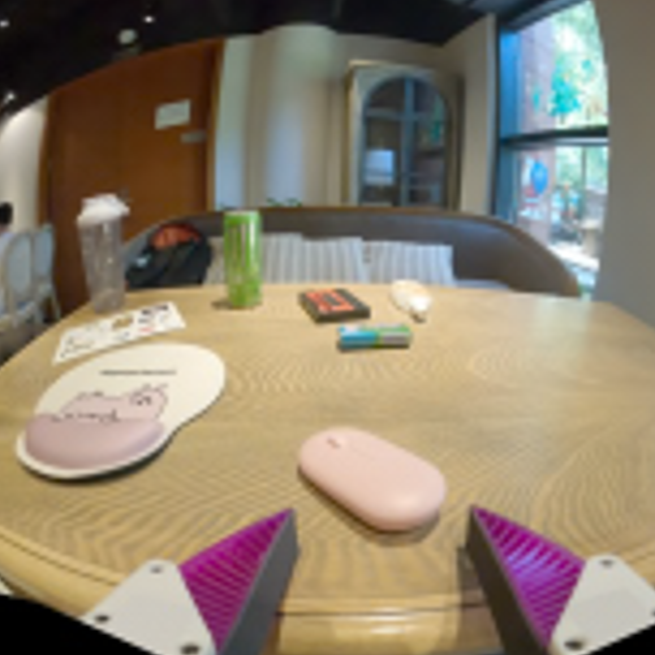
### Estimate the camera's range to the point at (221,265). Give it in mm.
roughly 1539mm

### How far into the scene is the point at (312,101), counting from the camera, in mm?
roughly 2626mm

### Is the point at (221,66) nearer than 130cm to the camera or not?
no

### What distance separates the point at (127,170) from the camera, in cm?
roughly 274.4cm

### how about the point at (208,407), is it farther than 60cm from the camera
no

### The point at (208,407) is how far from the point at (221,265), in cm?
roughly 131.0cm

